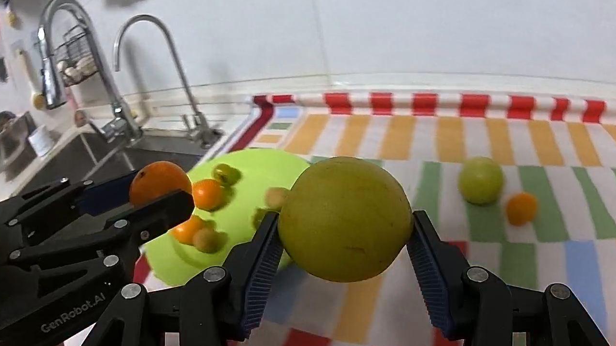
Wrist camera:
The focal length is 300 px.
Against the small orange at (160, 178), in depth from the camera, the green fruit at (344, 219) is closer.
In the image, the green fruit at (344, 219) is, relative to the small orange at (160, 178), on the right.
